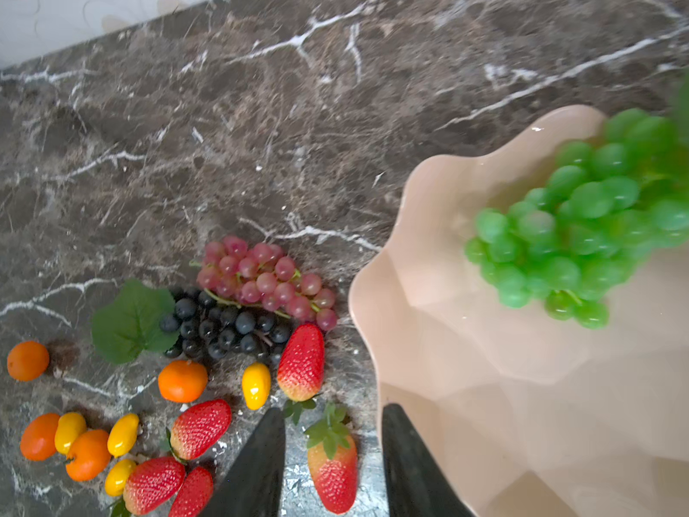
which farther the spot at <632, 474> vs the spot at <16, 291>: the spot at <16, 291>
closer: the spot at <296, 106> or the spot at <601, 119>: the spot at <601, 119>
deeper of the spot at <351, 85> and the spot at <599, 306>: the spot at <351, 85>
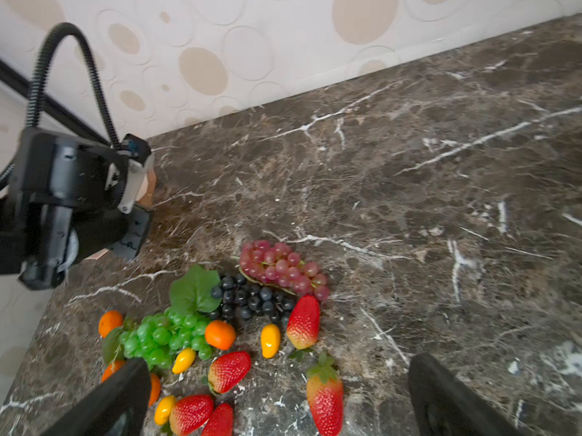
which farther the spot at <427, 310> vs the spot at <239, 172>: the spot at <239, 172>
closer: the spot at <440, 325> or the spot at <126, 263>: the spot at <440, 325>
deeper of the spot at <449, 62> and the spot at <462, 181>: the spot at <449, 62>
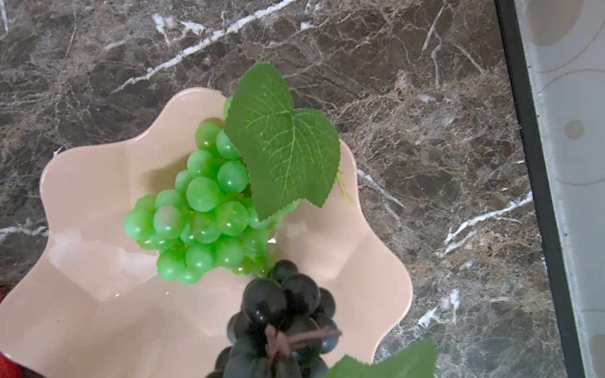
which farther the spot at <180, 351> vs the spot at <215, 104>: the spot at <180, 351>
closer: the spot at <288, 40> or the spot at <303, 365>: the spot at <303, 365>
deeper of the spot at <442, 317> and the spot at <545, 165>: the spot at <545, 165>
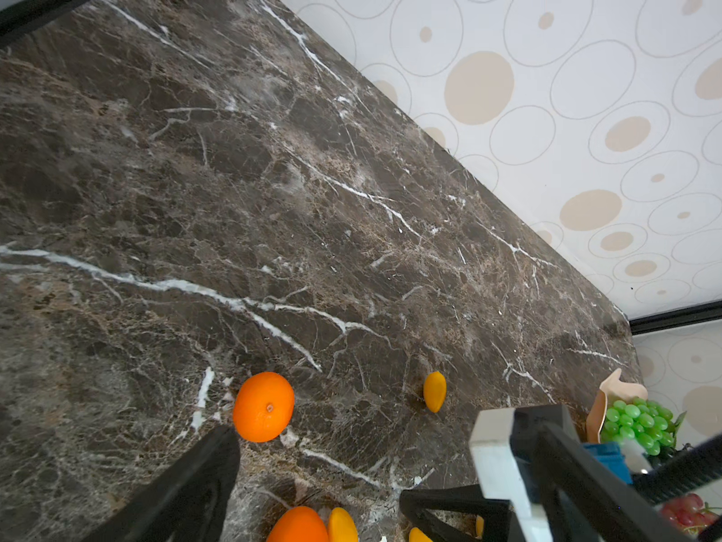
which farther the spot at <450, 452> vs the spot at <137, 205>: the spot at <450, 452>
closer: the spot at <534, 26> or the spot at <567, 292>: the spot at <534, 26>
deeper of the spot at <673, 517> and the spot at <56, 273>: the spot at <673, 517>
